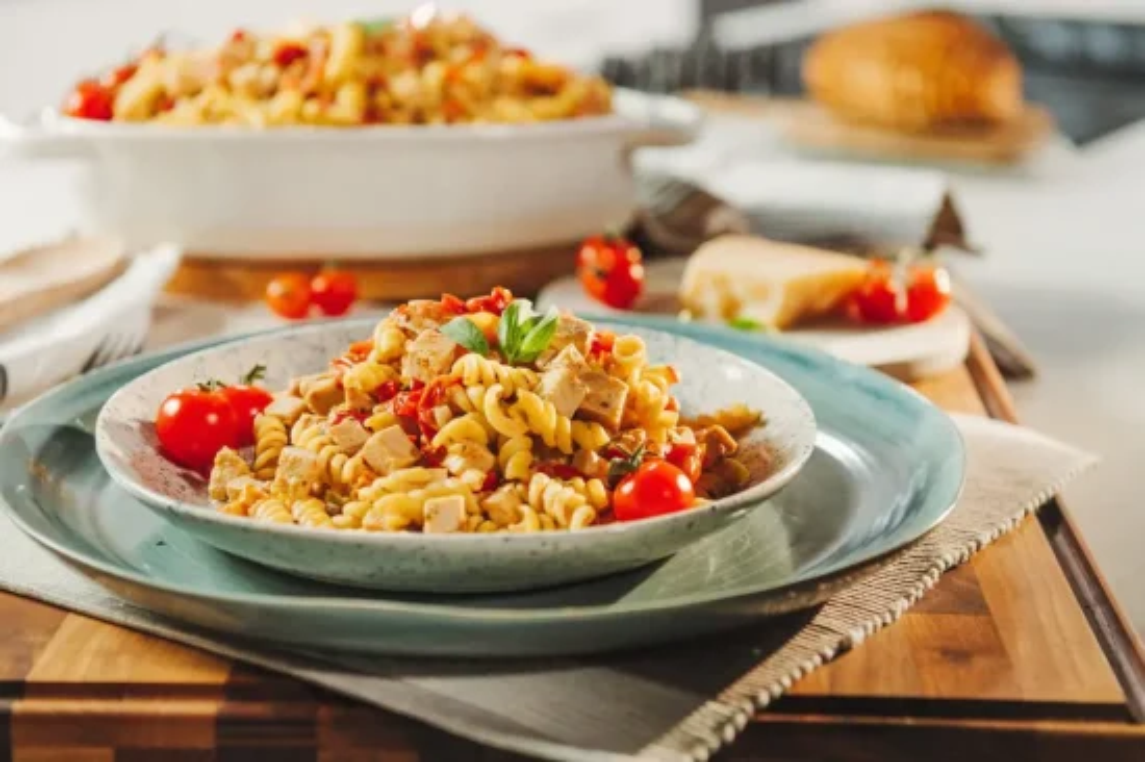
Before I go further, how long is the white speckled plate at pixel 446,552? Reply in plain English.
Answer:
About 203 millimetres.
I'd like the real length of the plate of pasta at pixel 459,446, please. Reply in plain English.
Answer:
Roughly 225 millimetres at its longest.
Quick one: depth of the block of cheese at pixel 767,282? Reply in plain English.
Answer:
1087 millimetres from the camera.
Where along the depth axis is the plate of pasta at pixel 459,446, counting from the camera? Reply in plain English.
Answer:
It's about 775 millimetres away.
